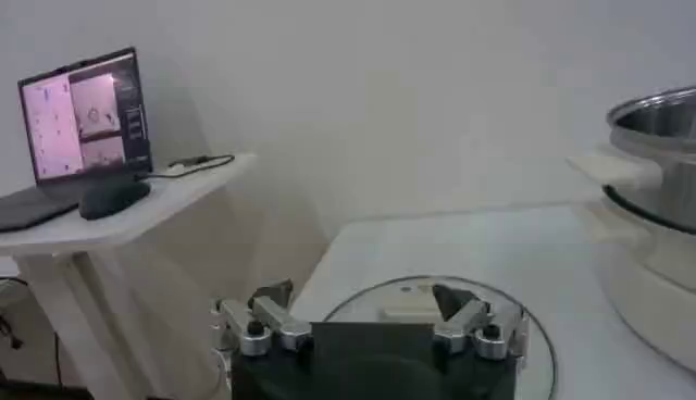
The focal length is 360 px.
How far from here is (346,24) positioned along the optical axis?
67.4 cm

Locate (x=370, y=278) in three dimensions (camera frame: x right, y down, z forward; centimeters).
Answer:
(4.1, 12.9, 59.0)

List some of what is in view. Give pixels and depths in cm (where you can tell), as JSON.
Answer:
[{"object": "laptop", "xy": [82, 114], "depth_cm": 78.7}, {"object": "cover", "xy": [435, 309]}]

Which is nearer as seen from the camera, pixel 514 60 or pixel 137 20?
pixel 514 60

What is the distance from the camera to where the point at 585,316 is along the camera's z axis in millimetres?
414

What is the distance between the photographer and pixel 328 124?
0.762m

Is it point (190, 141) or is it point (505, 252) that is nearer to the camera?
point (505, 252)

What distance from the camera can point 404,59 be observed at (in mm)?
666

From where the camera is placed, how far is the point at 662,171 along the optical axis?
28.8 cm

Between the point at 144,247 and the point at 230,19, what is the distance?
0.732 meters

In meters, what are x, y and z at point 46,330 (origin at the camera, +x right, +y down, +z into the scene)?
(-1.126, 0.492, 1.341)

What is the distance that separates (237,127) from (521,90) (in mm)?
598

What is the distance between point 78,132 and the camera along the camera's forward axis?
79.6cm

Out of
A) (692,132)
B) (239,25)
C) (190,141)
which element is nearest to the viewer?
(692,132)

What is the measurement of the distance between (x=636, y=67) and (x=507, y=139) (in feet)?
0.693

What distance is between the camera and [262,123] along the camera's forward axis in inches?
31.87

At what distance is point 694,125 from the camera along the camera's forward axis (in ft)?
1.321

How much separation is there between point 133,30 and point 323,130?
508mm
